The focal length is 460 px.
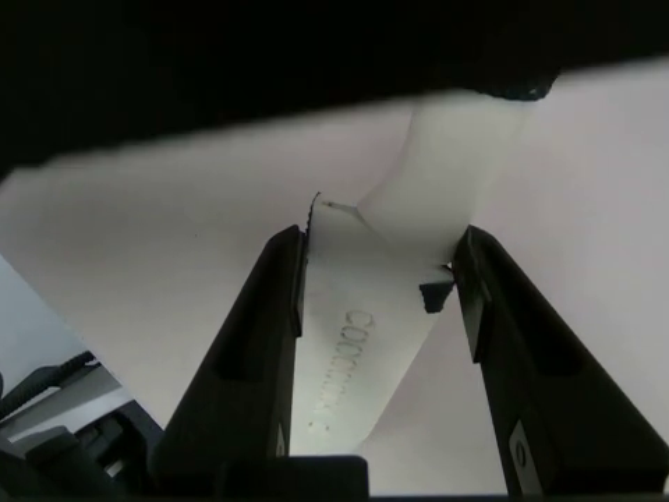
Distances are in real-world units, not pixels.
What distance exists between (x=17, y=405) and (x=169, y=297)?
76.1 cm

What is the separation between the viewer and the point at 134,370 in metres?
0.263

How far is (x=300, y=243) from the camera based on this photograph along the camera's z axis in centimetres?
12.1

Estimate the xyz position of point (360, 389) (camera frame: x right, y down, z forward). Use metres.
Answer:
(0.009, 0.050, 0.162)

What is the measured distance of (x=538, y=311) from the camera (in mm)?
95

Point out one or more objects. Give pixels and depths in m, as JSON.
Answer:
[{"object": "flat white blade", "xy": [358, 335], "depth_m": 0.142}]

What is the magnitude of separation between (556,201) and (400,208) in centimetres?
20.4

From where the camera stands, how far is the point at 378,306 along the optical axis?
0.435 feet

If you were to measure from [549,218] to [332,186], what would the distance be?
0.443ft

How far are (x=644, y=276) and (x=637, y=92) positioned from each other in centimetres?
12.0

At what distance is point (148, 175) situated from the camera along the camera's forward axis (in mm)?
280

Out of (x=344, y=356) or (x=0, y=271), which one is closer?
(x=344, y=356)

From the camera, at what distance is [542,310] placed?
0.094 m

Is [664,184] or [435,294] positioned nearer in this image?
[435,294]

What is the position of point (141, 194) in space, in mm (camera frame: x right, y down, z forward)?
(-117, -34, 278)

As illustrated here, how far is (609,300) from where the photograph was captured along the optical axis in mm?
267

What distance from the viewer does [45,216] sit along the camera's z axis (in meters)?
0.277

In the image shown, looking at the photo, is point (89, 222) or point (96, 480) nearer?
point (89, 222)
